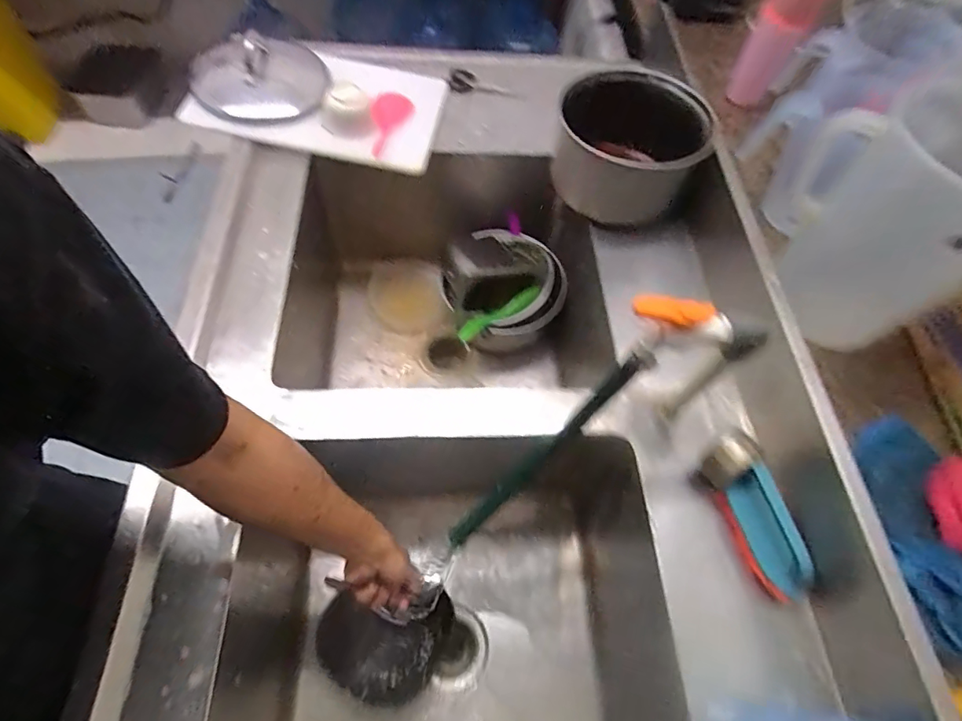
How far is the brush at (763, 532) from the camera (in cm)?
54.1
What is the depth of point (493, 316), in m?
0.889
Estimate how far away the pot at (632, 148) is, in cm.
80.0
